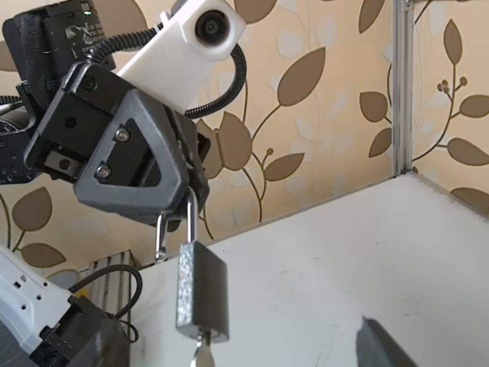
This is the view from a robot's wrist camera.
my fingertips and the small silver key at pixel column 203, row 362: how far apart? Give it in mm.
=> 17 millimeters
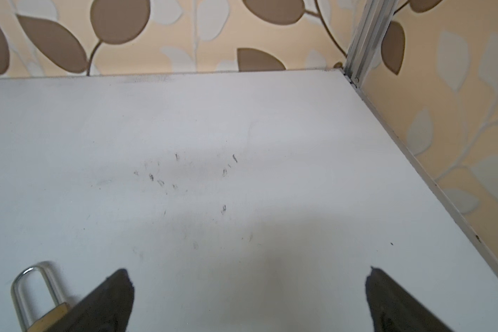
my fingertips and the brass long-shackle padlock at pixel column 36, row 307: how far apart? Give it in mm.
=> 195 millimeters
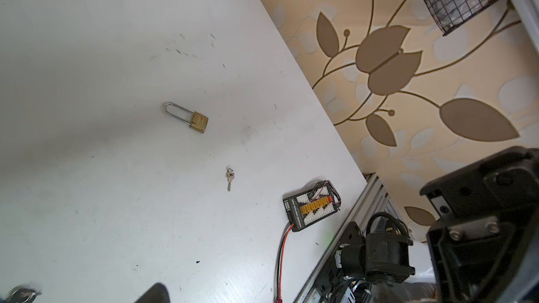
my fingertips and the small key at pixel column 230, row 178: how far apart? Give it in mm.
=> 335 millimeters
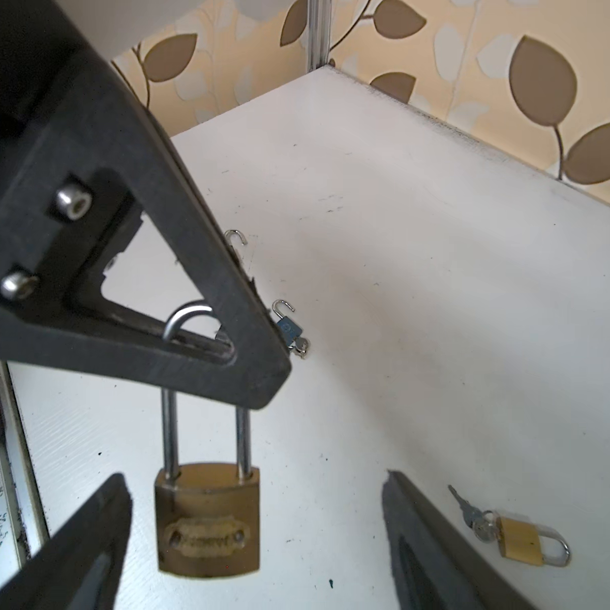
my fingertips and the brass padlock at pixel column 207, row 520: how far apart? Give it in mm.
=> 15 millimeters
